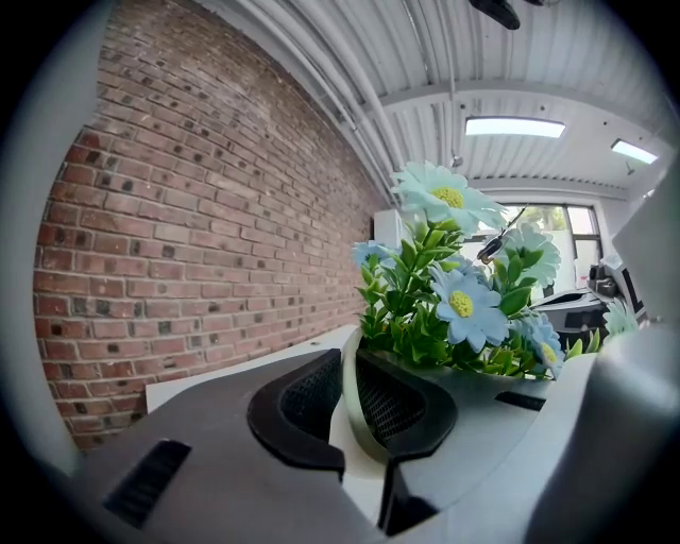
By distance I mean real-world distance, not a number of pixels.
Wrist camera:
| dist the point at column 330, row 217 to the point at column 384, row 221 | 2.7 feet |
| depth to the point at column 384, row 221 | 5.7 feet |
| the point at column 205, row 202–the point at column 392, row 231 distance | 5.3 feet |
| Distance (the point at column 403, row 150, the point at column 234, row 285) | 7.8 feet |
